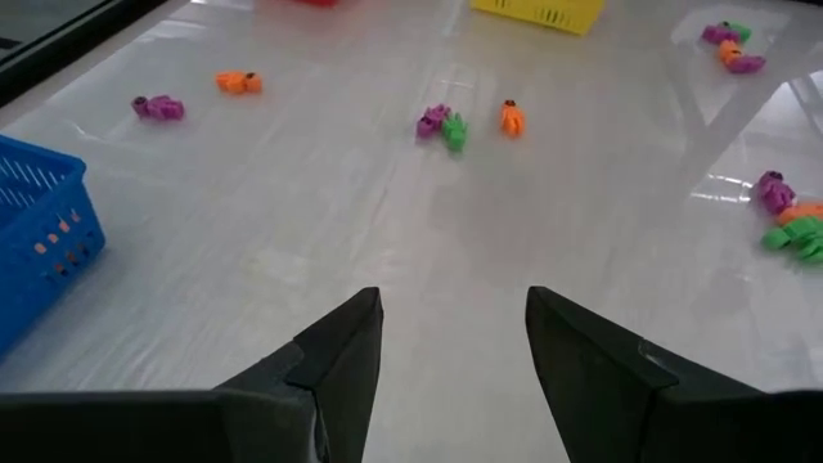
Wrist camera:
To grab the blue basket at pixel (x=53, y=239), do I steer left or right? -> Left.
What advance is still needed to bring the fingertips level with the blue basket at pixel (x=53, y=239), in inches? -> Roughly 3.2 in.
